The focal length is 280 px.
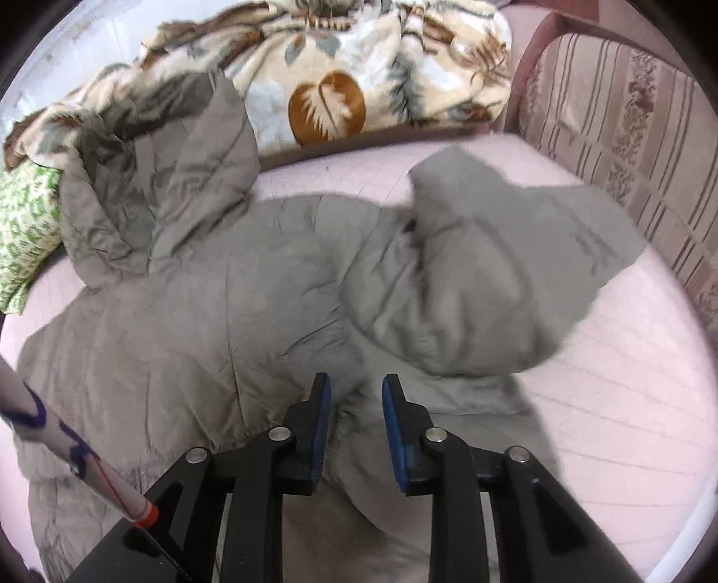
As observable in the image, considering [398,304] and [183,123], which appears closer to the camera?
[398,304]

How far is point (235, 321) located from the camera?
178 mm

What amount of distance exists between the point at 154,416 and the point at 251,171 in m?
0.253

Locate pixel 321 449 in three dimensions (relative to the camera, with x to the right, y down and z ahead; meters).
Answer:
(-0.010, 0.043, 0.077)

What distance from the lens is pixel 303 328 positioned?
0.167 metres

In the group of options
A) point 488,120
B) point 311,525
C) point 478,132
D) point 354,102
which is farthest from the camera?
point 478,132

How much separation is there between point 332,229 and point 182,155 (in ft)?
0.604

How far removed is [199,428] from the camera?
143 mm

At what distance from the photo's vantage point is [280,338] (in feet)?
0.541

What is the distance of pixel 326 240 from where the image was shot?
0.218 meters

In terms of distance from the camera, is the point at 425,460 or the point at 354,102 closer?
the point at 425,460

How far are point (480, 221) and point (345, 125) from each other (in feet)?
0.965

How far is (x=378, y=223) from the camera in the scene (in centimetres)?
22.4

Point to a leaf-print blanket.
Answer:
(337,67)

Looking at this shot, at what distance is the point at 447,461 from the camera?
0.204 feet

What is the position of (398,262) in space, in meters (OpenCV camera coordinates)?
(0.030, -0.033, 0.187)

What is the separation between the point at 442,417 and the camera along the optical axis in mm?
135

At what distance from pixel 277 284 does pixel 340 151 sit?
296 mm
